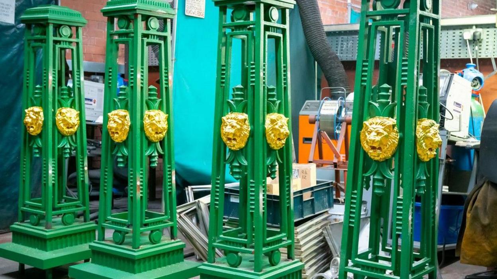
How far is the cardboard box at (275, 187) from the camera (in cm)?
476.2
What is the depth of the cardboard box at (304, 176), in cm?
487.5
